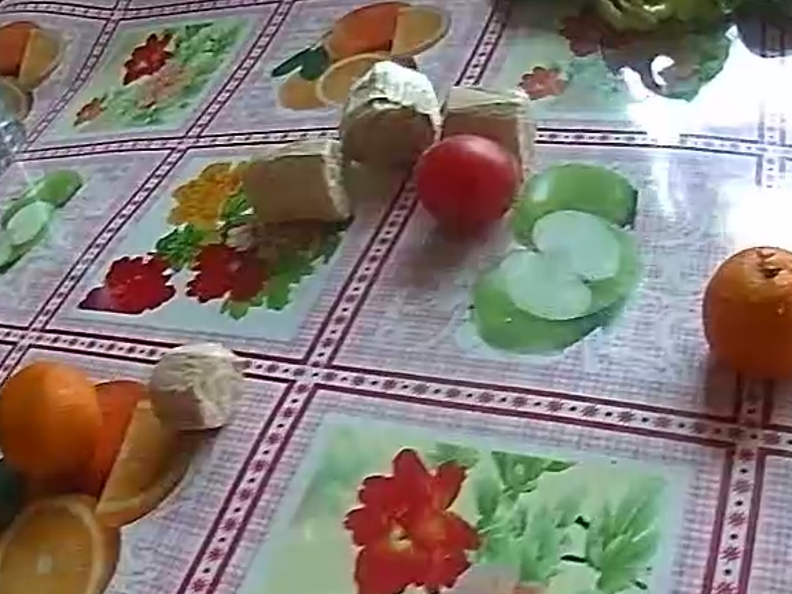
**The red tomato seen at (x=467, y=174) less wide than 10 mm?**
nope

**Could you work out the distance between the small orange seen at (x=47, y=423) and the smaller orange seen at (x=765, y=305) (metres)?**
I get 0.194 m.

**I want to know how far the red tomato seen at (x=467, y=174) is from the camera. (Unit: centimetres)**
Roughly 25.4 cm.

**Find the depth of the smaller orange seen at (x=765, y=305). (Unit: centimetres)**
I'd say 19.0 cm.

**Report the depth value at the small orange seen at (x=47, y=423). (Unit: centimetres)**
It's about 22.7 cm away.

